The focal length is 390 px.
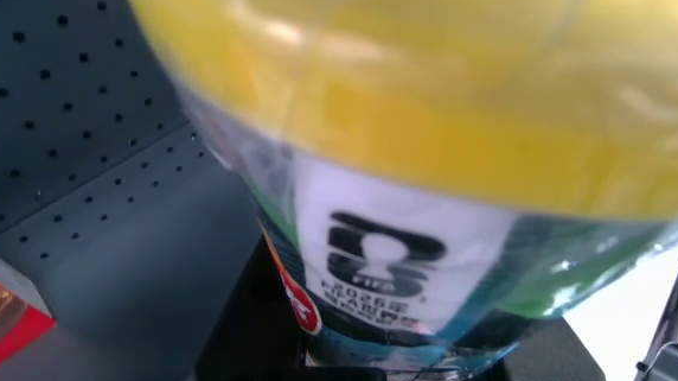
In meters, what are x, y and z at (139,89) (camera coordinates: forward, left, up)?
(0.298, 0.149, 0.076)

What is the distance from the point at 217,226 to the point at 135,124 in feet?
0.340

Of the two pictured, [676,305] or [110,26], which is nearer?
[110,26]

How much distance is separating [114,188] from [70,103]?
0.077 metres

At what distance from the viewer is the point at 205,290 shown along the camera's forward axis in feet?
0.997

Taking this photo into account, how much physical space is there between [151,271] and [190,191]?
83mm

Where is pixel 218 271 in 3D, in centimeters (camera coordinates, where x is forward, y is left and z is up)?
(31.5, 9.6, -6.5)

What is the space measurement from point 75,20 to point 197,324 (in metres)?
0.215

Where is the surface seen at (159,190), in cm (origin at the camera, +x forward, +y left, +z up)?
(35.4, 16.1, 0.0)

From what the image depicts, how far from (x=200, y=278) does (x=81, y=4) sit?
0.659 feet

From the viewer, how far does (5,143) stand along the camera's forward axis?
24.9 centimetres

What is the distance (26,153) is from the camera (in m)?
0.261

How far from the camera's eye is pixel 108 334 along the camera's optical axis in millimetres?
278

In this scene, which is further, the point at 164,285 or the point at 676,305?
the point at 676,305

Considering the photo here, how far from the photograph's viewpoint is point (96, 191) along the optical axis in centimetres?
31.0

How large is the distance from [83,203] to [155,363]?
0.450ft

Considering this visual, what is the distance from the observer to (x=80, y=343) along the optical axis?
272mm

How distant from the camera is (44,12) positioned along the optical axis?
0.230 m

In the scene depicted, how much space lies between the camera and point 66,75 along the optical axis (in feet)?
0.838

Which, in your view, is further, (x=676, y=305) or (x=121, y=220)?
(x=676, y=305)

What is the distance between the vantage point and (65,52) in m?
0.248
